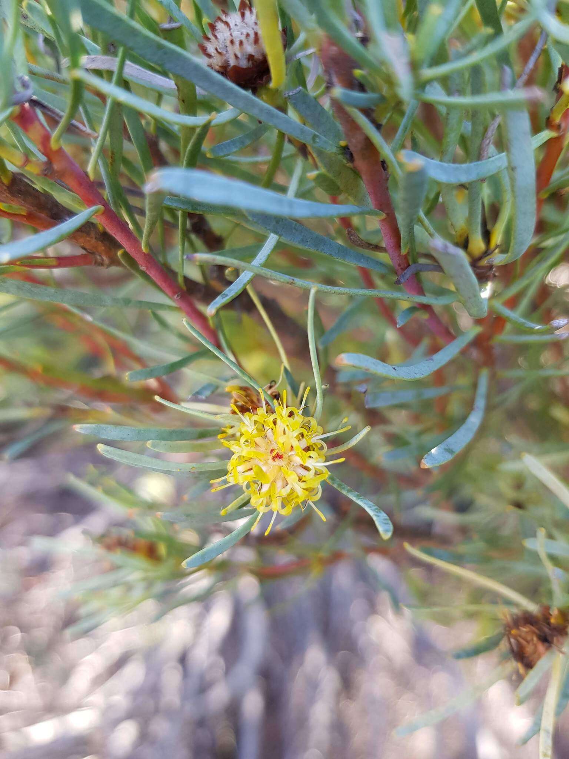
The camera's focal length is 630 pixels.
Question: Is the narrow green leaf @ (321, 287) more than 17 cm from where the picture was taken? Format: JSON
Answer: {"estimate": false}

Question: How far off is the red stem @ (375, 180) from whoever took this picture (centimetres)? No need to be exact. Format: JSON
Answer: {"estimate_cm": 10}

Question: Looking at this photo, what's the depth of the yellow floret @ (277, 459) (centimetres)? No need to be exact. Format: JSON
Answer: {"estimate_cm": 12}

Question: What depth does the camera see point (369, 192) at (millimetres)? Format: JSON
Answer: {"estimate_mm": 105}

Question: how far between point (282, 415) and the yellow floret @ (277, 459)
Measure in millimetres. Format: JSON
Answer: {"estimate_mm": 9}

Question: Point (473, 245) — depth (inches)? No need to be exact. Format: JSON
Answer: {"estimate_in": 5}

